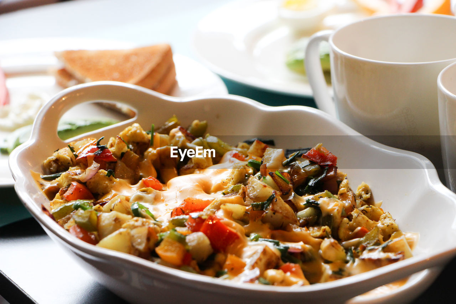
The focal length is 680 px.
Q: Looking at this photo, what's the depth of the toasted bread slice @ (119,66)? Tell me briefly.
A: The toasted bread slice @ (119,66) is at a depth of 64.2cm.
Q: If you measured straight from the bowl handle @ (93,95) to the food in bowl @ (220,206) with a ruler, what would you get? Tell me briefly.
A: Taking depth into account, the bowl handle @ (93,95) and the food in bowl @ (220,206) are 13.5cm apart.
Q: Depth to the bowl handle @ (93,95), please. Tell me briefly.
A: The range from the camera to the bowl handle @ (93,95) is 44.4cm.
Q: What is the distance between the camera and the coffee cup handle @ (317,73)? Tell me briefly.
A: Seen from the camera, the coffee cup handle @ (317,73) lies at a depth of 49.0cm.
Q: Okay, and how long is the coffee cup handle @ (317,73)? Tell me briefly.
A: The object referred to as the coffee cup handle @ (317,73) is roughly 5.5cm long.
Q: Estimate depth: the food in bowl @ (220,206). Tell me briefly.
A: Measured from the camera, the food in bowl @ (220,206) is 36.2cm away.
